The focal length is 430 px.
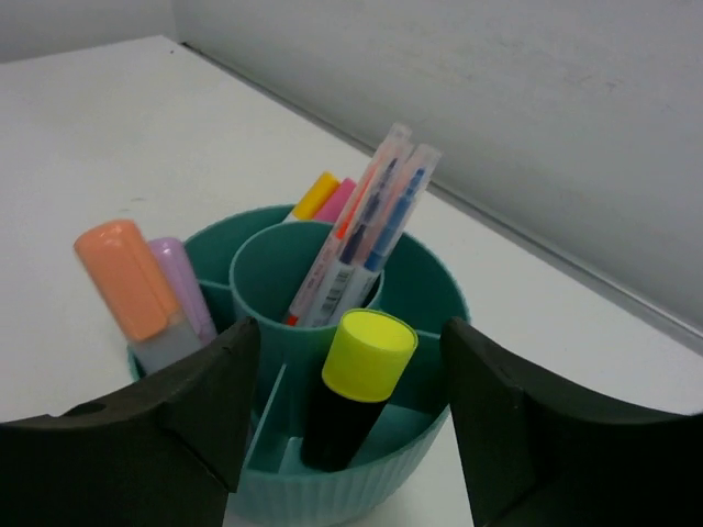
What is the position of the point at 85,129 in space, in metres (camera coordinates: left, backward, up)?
(0.287, -0.447, 0.146)

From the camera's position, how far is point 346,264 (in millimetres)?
173

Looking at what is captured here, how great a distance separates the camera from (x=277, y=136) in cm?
47.3

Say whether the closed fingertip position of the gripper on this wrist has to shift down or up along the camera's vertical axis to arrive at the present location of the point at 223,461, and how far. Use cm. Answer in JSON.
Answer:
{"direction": "down", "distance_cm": 3.0}

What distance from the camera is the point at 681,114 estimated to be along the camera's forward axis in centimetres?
32.1

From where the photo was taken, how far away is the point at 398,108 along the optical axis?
1.629 feet

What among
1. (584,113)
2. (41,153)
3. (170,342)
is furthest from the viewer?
(41,153)

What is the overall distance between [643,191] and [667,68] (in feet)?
0.314

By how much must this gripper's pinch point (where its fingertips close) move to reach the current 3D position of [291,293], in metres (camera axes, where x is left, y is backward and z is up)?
(0.030, -0.062, 0.009)

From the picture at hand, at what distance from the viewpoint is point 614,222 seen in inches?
15.29

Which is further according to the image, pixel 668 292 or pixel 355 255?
pixel 668 292

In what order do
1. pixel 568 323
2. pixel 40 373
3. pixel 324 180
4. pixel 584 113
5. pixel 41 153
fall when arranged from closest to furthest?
pixel 324 180 < pixel 40 373 < pixel 568 323 < pixel 584 113 < pixel 41 153

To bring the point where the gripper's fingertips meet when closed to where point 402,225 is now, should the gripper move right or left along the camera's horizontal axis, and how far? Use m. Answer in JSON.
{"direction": "right", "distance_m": 0.019}

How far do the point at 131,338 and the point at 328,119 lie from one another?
47.4cm

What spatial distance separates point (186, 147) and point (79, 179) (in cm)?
10.2

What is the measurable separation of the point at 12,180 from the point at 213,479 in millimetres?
404

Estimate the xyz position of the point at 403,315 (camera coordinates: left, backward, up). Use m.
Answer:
(-0.026, -0.253, -0.027)

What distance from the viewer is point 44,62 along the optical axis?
54.4cm

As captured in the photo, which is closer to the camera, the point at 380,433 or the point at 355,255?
the point at 355,255

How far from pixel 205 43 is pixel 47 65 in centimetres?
24.0

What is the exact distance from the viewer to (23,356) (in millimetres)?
263

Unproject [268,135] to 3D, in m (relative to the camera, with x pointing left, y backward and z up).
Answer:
(0.099, -0.471, 0.146)

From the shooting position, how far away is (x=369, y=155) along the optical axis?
490 millimetres

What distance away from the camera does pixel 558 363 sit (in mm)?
299

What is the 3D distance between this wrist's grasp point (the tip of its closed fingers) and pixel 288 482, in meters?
0.053

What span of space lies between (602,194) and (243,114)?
388 millimetres

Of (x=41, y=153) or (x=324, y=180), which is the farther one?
(x=41, y=153)
